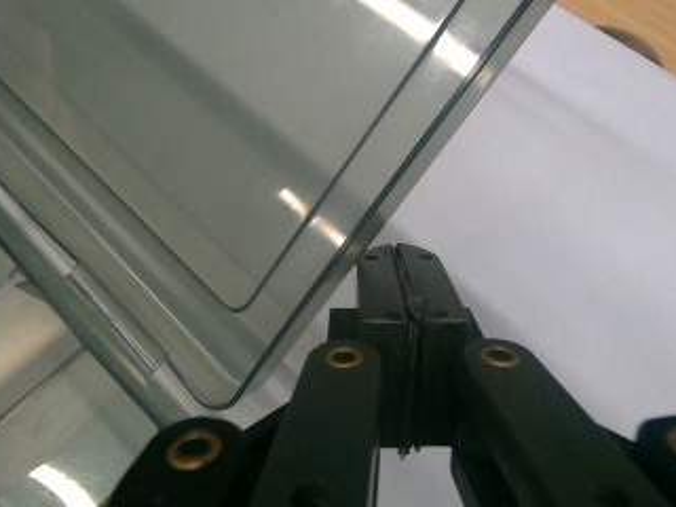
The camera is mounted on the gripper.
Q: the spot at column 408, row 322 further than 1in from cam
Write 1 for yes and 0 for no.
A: 1
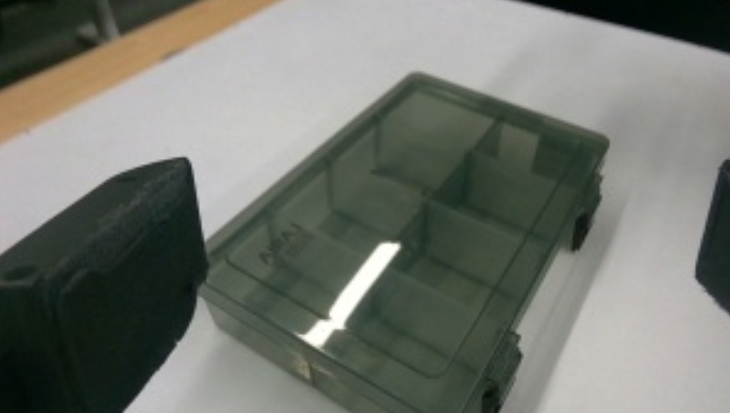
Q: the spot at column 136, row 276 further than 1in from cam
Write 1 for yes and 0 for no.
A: 1
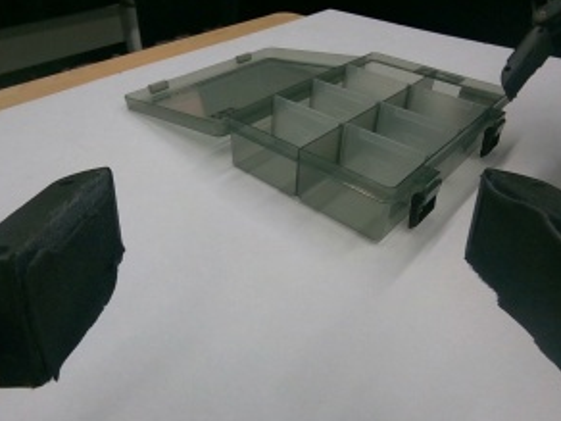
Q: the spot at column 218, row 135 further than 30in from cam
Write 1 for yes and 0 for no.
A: 0
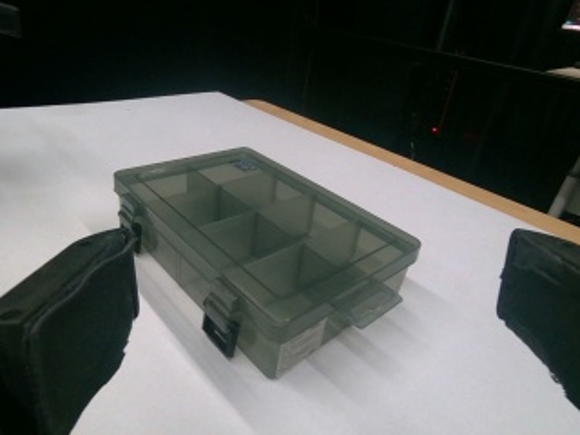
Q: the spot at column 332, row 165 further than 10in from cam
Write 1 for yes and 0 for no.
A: 1
